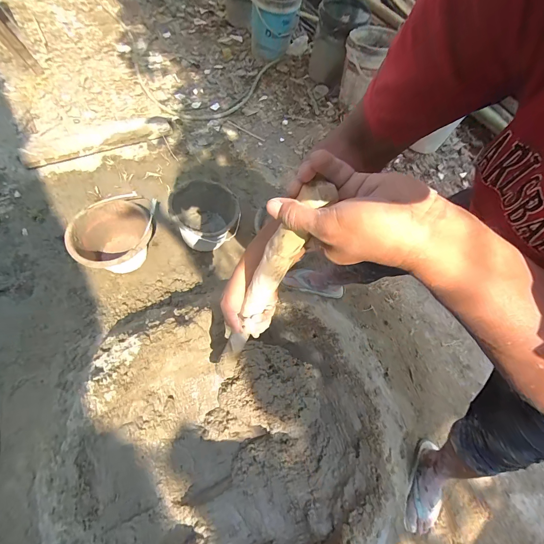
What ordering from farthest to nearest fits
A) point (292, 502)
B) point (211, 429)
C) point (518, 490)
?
point (518, 490) > point (211, 429) > point (292, 502)

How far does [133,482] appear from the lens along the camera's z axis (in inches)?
31.31

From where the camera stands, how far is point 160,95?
1934mm

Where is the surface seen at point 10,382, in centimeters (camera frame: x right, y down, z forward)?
(-93.0, 39.5, 101.8)

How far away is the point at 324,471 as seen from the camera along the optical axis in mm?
830

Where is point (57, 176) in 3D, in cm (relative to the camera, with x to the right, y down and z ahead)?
(-112.2, -49.7, 149.4)

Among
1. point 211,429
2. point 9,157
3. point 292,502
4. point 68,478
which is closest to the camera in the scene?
point 68,478

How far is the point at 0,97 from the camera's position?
1840mm

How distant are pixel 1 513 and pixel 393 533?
1.196 m

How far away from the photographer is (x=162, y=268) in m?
1.269

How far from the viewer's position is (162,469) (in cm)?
85.5

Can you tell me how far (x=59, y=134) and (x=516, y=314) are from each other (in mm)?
2167

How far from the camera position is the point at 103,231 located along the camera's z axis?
1.230 meters

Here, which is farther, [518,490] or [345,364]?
[518,490]

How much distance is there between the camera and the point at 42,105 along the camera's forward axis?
1.832m

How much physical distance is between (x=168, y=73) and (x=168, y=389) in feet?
7.147

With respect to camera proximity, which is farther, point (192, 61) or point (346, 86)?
point (192, 61)

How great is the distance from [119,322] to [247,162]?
107.3 cm

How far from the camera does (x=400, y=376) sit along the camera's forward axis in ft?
3.749

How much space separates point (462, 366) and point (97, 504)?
133.5 centimetres

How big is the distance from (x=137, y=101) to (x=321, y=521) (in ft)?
7.631

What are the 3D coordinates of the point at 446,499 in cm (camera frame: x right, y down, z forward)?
(61.0, 79.8, 100.2)

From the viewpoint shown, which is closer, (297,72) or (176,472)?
(176,472)
